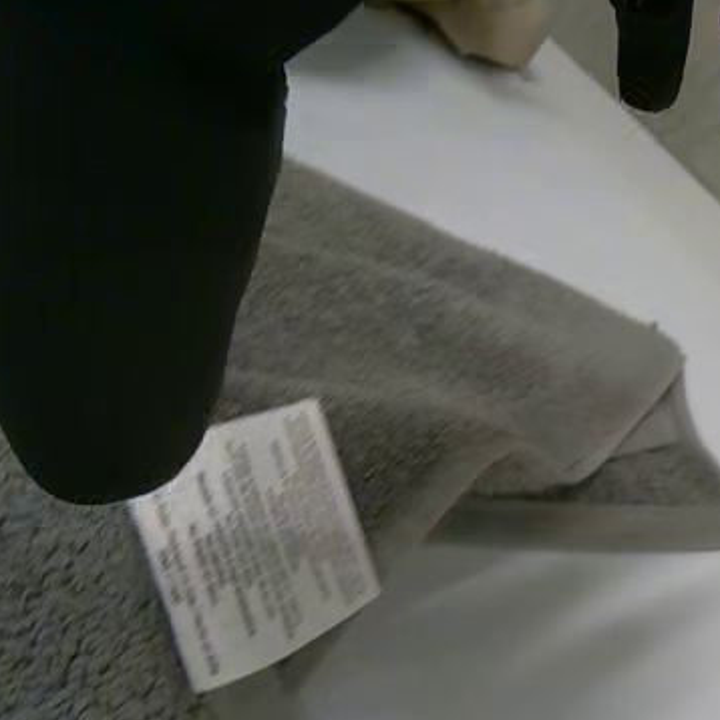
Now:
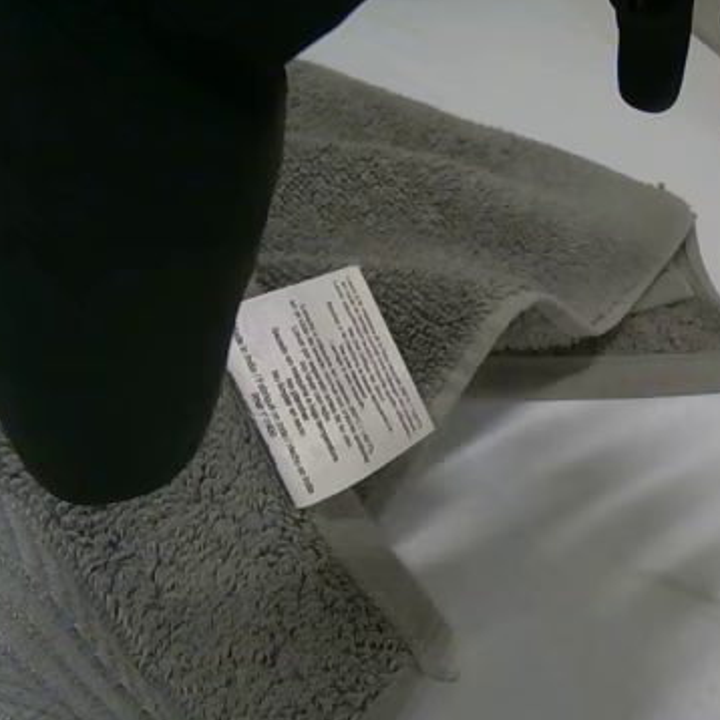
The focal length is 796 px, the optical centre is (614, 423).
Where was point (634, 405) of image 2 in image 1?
[605, 560]
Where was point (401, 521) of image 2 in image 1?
[325, 692]
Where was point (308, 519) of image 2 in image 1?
[206, 705]
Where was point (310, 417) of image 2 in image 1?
[228, 581]
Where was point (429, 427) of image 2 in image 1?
[374, 591]
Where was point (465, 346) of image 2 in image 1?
[427, 495]
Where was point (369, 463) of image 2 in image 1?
[293, 638]
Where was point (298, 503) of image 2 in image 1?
[197, 686]
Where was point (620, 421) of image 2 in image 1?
[588, 578]
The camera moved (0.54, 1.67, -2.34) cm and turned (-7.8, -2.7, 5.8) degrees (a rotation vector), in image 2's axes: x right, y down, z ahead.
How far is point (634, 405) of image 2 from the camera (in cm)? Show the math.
In image 1: (605, 560)
Lens distortion: small
Corrected for the turn = (605, 560) rotated by (7.8, 2.7, -5.8) degrees = (651, 449)
Parallax in y = 449 - 405 = 44 px
Pixels from centre = 449 - 423 = 26 px
Depth = (focal length * move down - pixels from centre * move ahead) / parallax = (796 * 1.67 - 26 * (-2.34)) / 44 = (1329.32 - (-60.84)) / 44 = 1390.16 / 44 = 31.6 cm
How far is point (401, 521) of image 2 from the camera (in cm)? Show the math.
In image 1: (325, 692)
Lens distortion: small
Corrected for the turn = (325, 692) rotated by (7.8, 2.7, -5.8) degrees = (398, 597)
Parallax in y = 597 - 521 = 76 px
Pixels from centre = 597 - 423 = 174 px
Depth = (focal length * move down - pixels from centre * move ahead) / parallax = (796 * 1.67 - 174 * (-2.34)) / 76 = (1329.32 - (-407.16)) / 76 = 1736.48 / 76 = 22.8 cm
